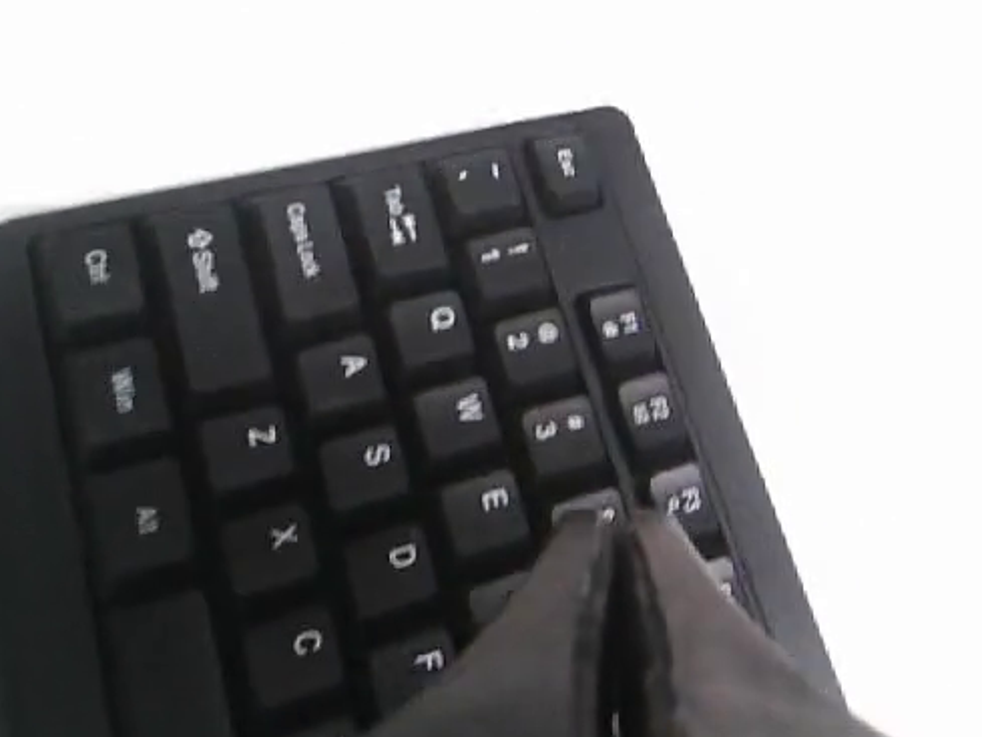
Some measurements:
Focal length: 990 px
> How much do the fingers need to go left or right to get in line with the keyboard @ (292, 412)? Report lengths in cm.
Left by 5.8 centimetres
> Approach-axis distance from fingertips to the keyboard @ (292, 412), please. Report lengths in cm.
6.9 centimetres
